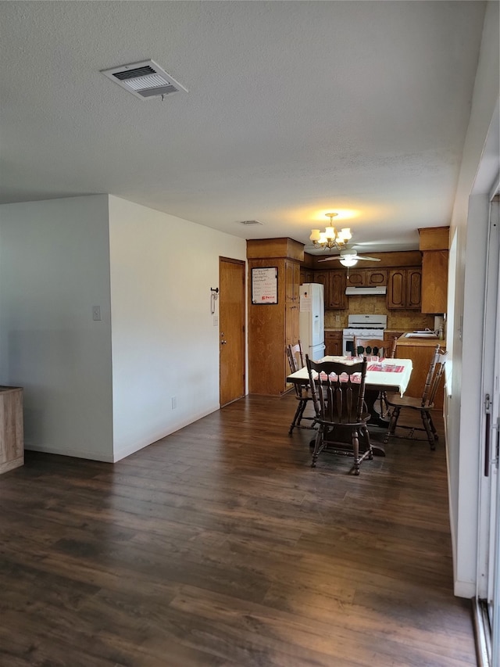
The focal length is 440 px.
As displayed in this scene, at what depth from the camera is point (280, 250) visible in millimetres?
6562

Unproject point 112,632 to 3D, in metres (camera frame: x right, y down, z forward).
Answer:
(-0.60, 1.31, 1.92)

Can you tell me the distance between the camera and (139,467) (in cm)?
386

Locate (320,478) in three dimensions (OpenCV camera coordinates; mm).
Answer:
(577, 1185, 3557)

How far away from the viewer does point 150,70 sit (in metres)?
1.77

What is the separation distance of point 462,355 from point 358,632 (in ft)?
4.38

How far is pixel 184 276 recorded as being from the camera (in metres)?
5.05

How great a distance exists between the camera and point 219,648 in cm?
183

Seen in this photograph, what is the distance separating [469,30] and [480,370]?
53.9 inches

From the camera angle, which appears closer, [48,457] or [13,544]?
[13,544]

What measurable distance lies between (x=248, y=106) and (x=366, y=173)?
4.63ft

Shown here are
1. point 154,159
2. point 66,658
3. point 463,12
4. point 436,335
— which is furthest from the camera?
point 436,335

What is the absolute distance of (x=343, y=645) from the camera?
6.04 ft

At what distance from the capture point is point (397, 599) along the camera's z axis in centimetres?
213

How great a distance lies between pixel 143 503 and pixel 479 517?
86.4 inches

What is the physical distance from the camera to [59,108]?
214 centimetres

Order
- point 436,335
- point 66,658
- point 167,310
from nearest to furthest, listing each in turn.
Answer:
point 66,658
point 167,310
point 436,335

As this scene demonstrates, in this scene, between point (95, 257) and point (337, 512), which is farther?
point (95, 257)

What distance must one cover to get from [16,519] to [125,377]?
148 centimetres

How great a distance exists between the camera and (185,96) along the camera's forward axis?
2.01 m

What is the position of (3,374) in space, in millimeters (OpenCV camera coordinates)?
(-2486, 410, 4398)

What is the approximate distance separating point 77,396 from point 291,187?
8.88 feet

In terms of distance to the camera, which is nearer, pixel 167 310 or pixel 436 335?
pixel 167 310
